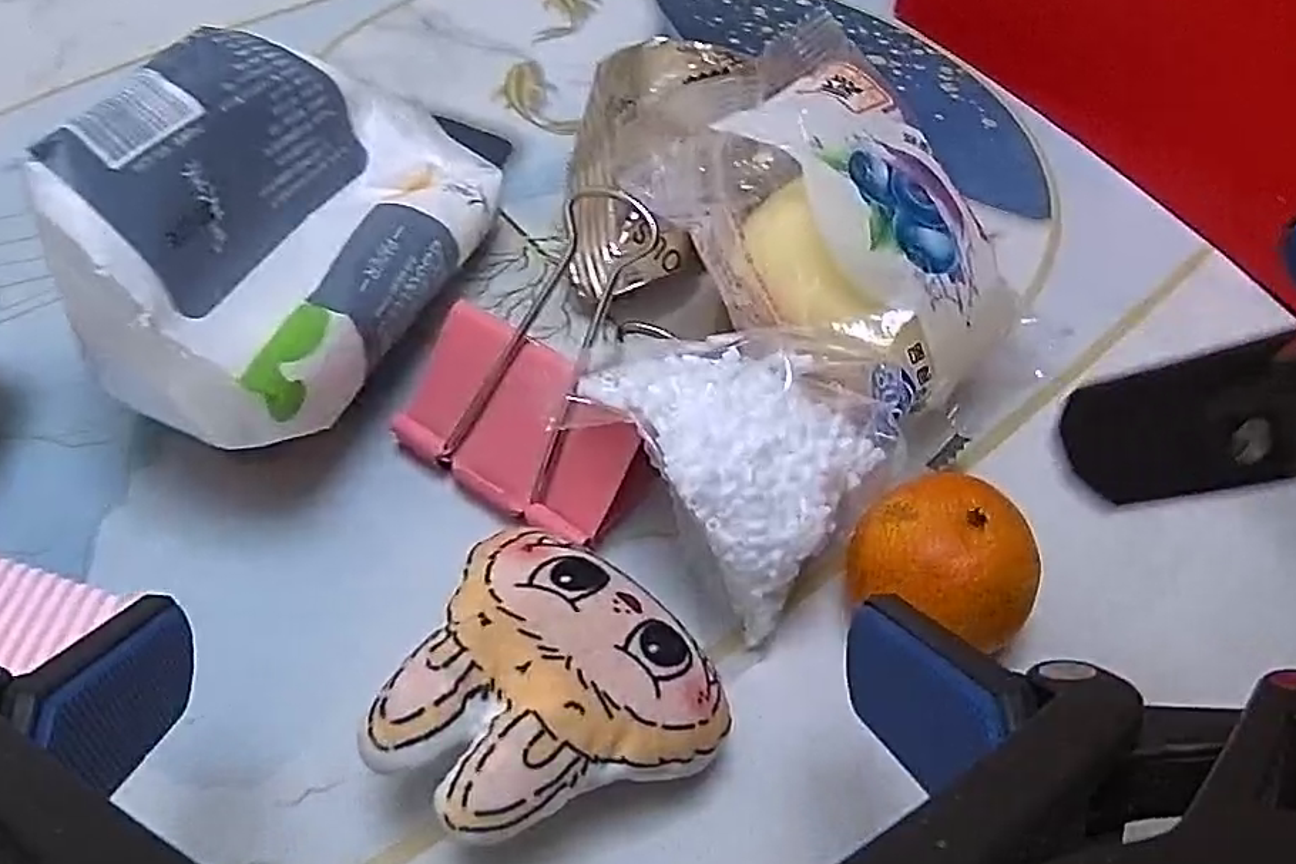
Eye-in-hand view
In top-left-origin pixel coordinates, is the y of the bunny plush minus the y of the pink binder clip positive or negative? Positive.
If a robot misplaced the wrapped blueberry bun onto the pink binder clip's location, which direction in the image fixes it, right or left? Right.
If you counted objects on each side of the photo's vertical midline, which side's count, right or left, would include the wrapped blueberry bun? Right.
